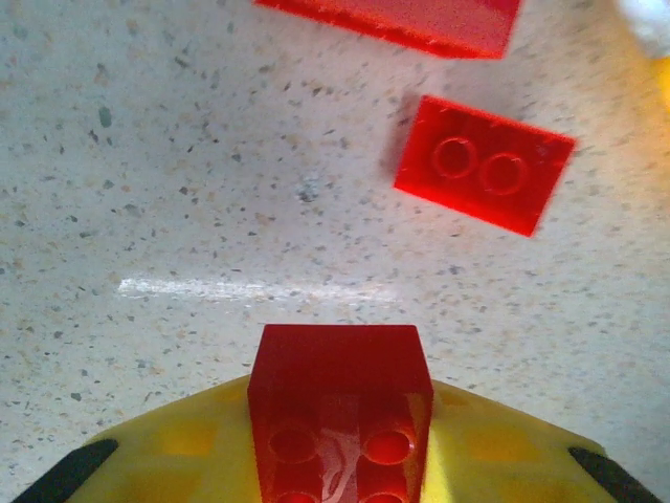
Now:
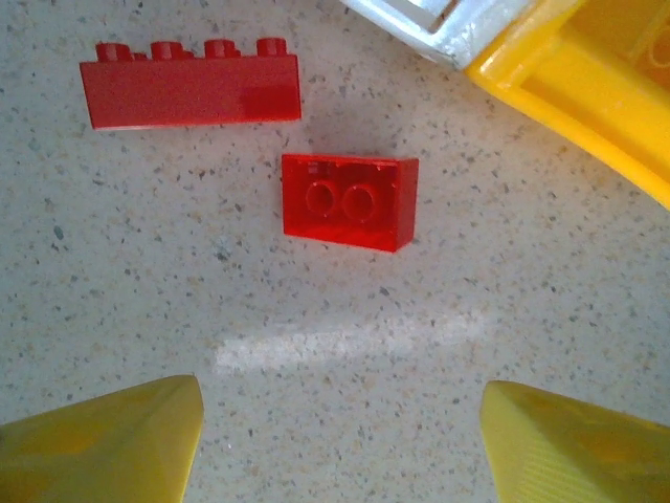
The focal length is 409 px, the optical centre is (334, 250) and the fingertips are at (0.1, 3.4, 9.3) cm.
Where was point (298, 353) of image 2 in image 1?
[347, 319]
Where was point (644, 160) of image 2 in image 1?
out of view
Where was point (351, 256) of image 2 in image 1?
[437, 226]
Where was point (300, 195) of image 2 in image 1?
[429, 147]
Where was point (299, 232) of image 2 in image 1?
[412, 189]
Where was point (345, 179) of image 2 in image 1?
[494, 143]
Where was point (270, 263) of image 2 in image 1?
[355, 216]
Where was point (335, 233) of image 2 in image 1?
[454, 199]
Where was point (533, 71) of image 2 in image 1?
out of view
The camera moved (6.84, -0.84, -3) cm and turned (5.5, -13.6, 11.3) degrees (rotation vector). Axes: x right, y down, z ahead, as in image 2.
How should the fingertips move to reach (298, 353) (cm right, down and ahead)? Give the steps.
In image 1: (347, 319)
Lens distortion: small
With the camera's turn undone = (347, 319) rotated by (-5.5, 13.6, -11.3) degrees = (466, 350)
Disparity in x = 466 - 298 = 168 px
Pixels from centre = 466 - 334 = 132 px
Depth = (focal length · move right - pixels from centre · move ahead) / disparity = (409 · 6.84 - 132 · (-3)) / 168 = (2797.56 - (-396)) / 168 = 3193.56 / 168 = 19.0 cm
Right of the camera = (x - centre x) · depth / focal length = (298 - 334) · 19.0 / 409 = -1.7 cm
Down from the camera = (y - centre y) · depth / focal length = (353 - 250) · 19.0 / 409 = 4.8 cm
Offset = (right, down, depth) - fingertips = (-1.7, 4.8, 19.0) - (0.1, 3.4, 9.3) = (-1.8, 1.4, 9.7) cm
Would the fingertips close on that exact spot? no
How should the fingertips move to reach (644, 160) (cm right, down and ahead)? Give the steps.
In image 1: out of view, so can't triangulate
Depth by eye ≈ 14.2 cm
Right of the camera ≈ 10.9 cm
Down from the camera ≈ -3.2 cm
Offset = (right, down, depth) - fingertips = (10.9, -3.2, 14.2) - (0.1, 3.4, 9.3) = (10.8, -6.6, 4.9) cm
Would the fingertips close on that exact spot? no
